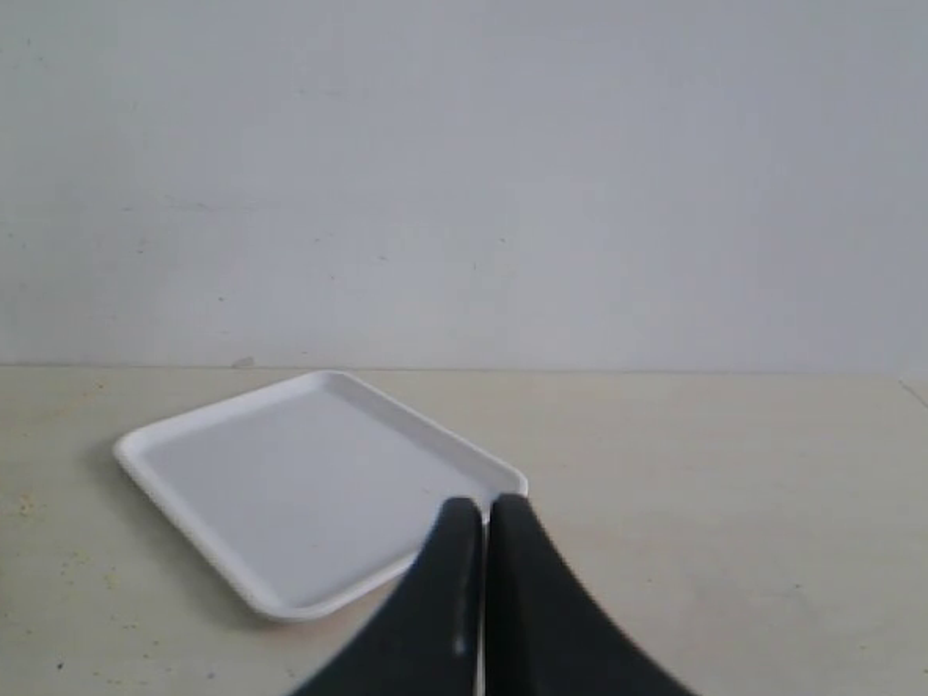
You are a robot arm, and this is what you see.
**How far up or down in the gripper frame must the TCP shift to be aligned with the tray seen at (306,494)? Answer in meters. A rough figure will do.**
The gripper should go 0.20m down.

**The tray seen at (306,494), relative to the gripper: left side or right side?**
My answer: left.

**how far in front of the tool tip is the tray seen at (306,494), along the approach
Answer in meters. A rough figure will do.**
That'd be 0.35m.

